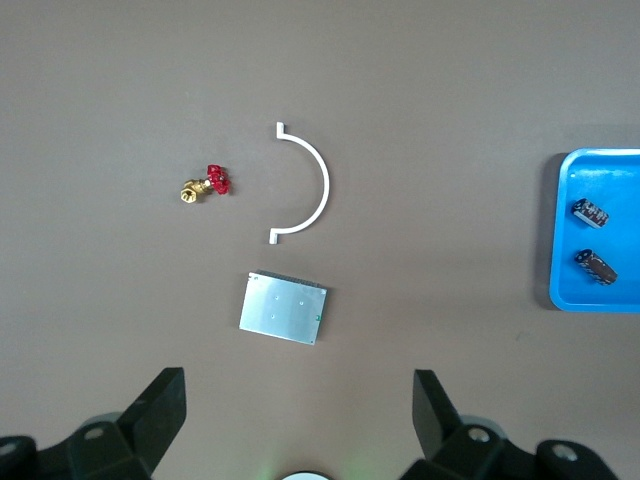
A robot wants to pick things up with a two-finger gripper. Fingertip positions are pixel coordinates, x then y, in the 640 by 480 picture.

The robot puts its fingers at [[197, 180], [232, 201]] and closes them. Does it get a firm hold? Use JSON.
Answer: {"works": false, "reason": "slips"}

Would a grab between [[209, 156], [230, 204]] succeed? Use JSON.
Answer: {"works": true}

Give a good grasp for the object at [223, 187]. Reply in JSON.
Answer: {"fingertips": [[202, 170], [238, 189]]}

